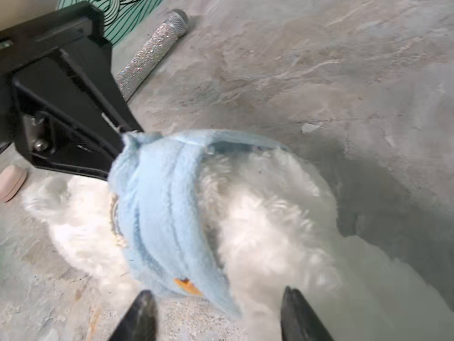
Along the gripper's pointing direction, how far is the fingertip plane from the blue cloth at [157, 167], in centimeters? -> Roughly 5.6 centimeters.
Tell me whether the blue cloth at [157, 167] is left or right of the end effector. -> Left.
